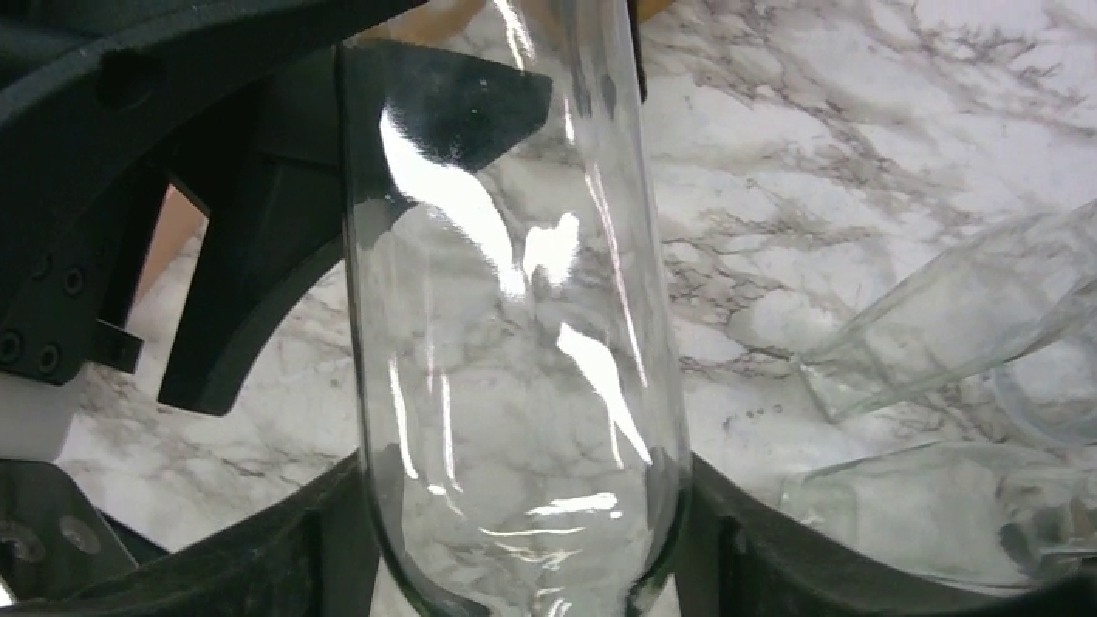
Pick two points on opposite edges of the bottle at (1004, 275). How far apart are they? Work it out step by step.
Physical size: about 5.1 cm
Endpoints: (984, 234), (1039, 347)
Apparent size = sqrt((1039 - 984)^2 + (347 - 234)^2) = 126 px
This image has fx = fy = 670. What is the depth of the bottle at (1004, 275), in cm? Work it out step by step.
Distance = focal length * physical size / apparent size = 670 * 5.1 / 126 = 27.1 cm
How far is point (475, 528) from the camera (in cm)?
12.0
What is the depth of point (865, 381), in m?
0.45
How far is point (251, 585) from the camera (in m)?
0.08
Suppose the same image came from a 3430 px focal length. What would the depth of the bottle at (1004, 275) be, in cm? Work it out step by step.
Distance = focal length * physical size / apparent size = 3430 * 5.1 / 126 = 138.8 cm
